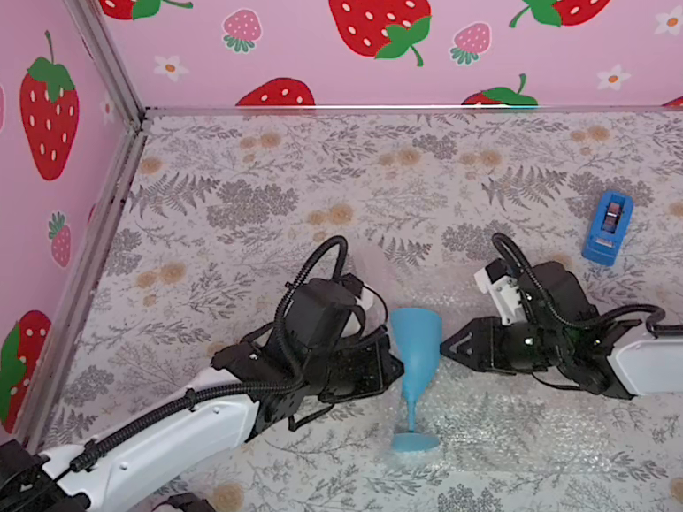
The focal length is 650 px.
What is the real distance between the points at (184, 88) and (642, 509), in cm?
101.9
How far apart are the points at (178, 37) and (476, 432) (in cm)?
81.9
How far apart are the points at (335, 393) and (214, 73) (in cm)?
70.7
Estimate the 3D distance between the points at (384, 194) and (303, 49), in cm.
30.9
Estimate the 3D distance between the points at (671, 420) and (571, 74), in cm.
62.2
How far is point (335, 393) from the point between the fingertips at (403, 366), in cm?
13.2
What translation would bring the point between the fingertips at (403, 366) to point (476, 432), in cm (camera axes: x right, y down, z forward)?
9.6, 9.3, 1.8
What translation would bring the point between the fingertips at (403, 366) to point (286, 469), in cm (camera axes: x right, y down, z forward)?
-15.2, 13.1, -0.6
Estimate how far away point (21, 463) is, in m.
0.445
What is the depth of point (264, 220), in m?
1.085
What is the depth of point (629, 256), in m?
1.040
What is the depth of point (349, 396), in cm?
76.3
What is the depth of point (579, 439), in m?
0.847
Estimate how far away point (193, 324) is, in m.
0.965
